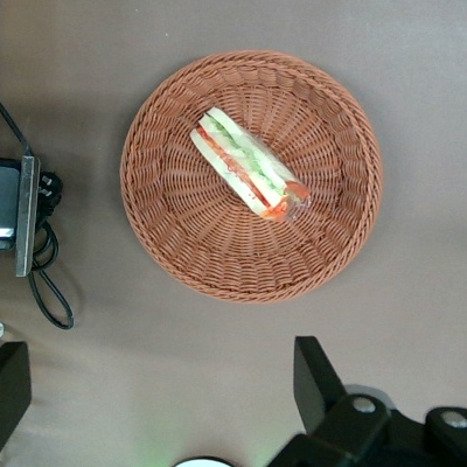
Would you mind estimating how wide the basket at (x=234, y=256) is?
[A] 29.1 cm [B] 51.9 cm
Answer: [A]
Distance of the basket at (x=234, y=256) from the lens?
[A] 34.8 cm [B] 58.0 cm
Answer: [B]
